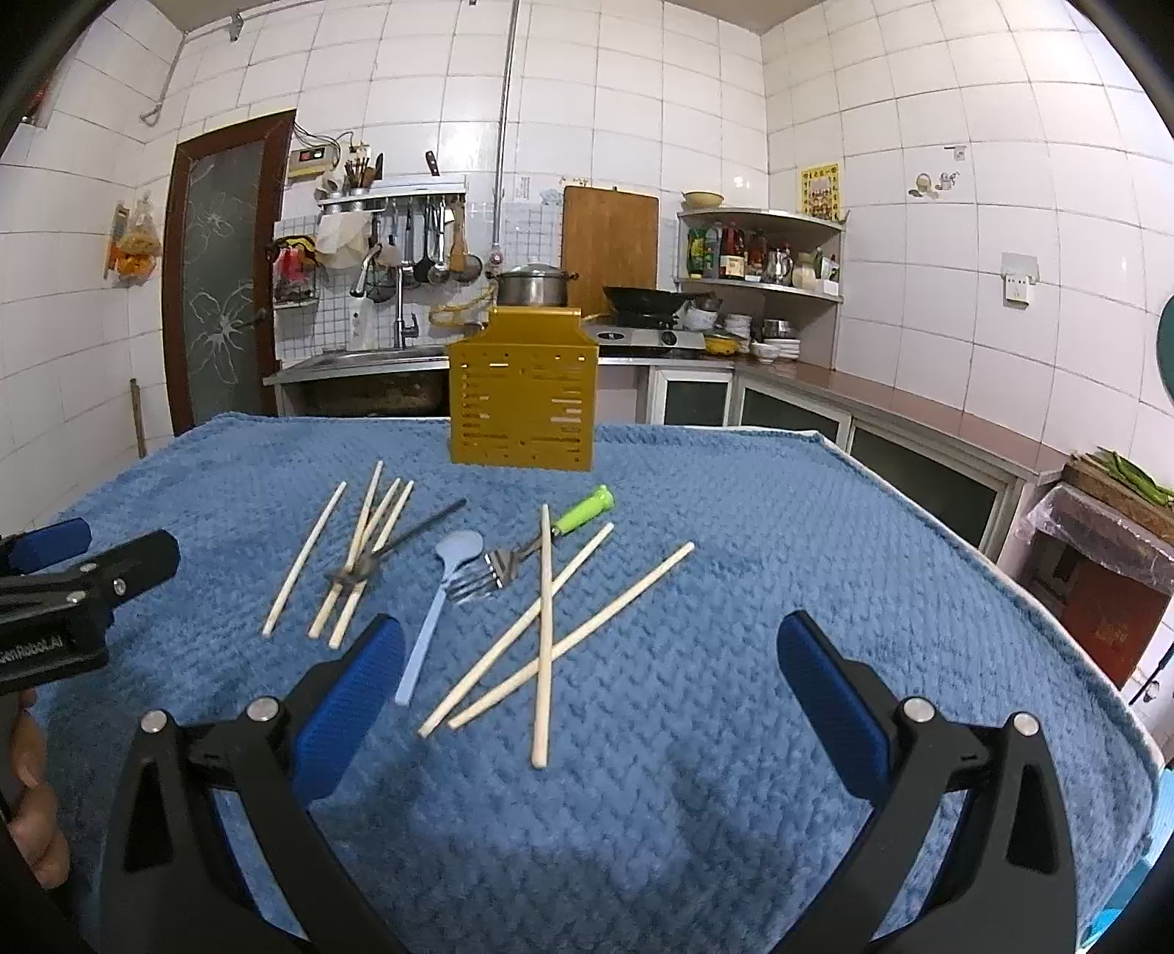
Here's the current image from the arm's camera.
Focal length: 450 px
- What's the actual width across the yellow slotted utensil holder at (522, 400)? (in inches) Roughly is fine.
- 6 inches.
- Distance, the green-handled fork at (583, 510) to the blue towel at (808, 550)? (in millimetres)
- 189 millimetres.
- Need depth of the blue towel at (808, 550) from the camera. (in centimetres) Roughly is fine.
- 34 centimetres.
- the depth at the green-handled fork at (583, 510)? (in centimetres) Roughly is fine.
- 36 centimetres.
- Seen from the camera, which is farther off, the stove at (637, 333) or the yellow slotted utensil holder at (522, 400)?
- The stove.
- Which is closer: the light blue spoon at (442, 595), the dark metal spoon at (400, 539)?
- The light blue spoon.
